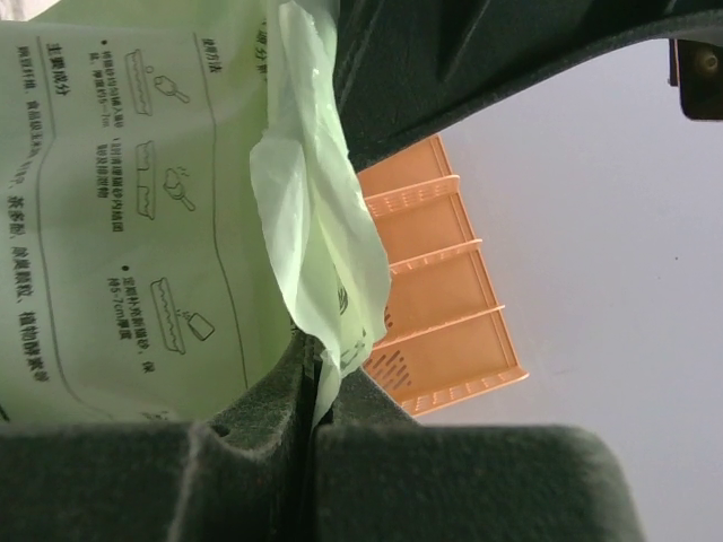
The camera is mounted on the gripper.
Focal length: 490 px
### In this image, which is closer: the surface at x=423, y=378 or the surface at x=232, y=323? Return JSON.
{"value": "surface at x=232, y=323"}

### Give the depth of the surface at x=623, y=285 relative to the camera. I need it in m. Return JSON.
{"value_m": 0.624}

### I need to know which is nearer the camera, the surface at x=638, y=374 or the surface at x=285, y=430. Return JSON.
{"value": "surface at x=285, y=430"}

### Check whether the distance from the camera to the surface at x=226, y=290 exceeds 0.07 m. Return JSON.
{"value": true}

